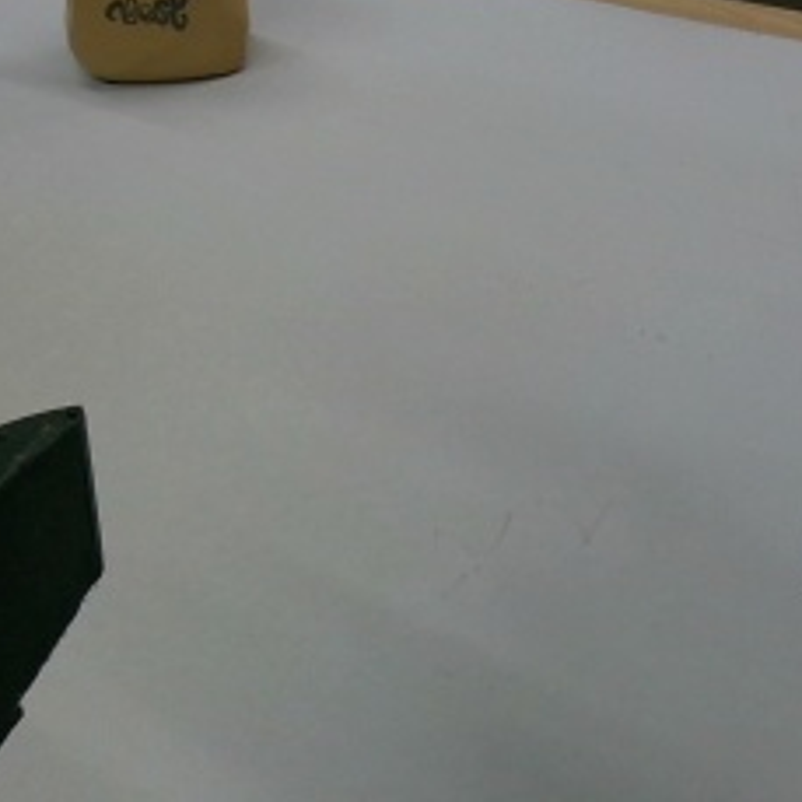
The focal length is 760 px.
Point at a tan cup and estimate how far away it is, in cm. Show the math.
Location: (155, 12)
Opposite edges: (68, 21), (246, 21)
Apparent size = 246 - 68 = 178 px
True size ≈ 7.3 cm
Distance = focal length · true size / apparent size = 760 · 7.3 / 178 = 31.2 cm
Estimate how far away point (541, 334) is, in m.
0.221
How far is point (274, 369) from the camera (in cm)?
21.2
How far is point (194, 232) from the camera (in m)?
0.257
